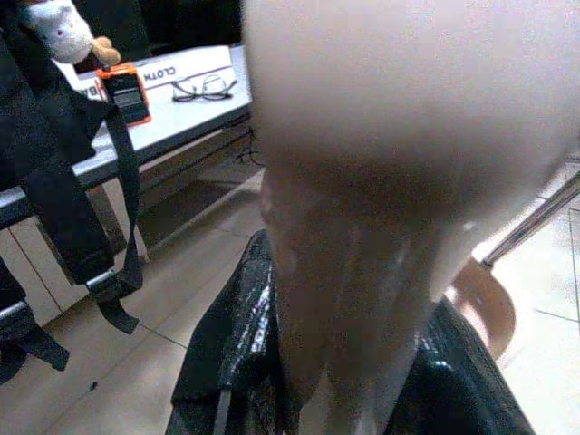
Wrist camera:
### What's the depth to the spot at (x=208, y=124) (cm)?
58

### What's the depth to the spot at (x=487, y=363) (cm)?
6

### What's the depth to the spot at (x=324, y=35) (cm)?
5

### What's the depth to the spot at (x=442, y=108) (cm)?
5

### What's the depth to the spot at (x=350, y=122) (cm)?
5

### What's the depth to the spot at (x=48, y=181) (cm)?
33

### Taking depth into account, what's the distance between the spot at (x=350, y=122) and the spot at (x=208, y=124) (cm)?
56

### Estimate the distance from the camera to the spot at (x=300, y=148). Answer in cm.
6

